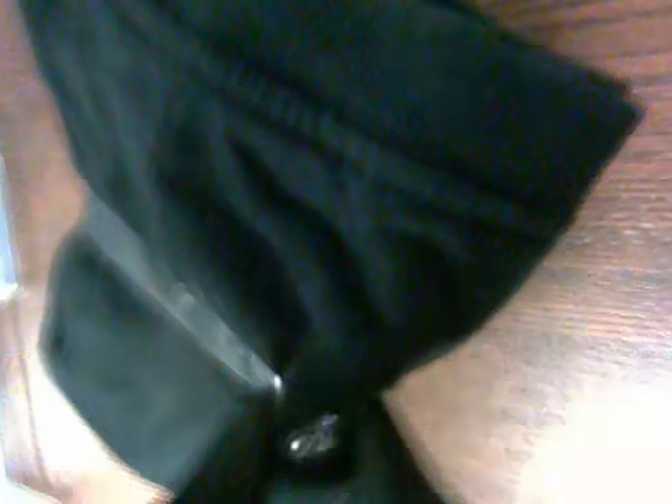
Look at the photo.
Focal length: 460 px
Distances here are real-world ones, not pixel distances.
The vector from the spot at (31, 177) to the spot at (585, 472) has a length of 196 millimetres.
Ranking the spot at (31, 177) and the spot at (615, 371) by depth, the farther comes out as the spot at (31, 177).
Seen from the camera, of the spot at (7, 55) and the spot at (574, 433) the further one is the spot at (7, 55).
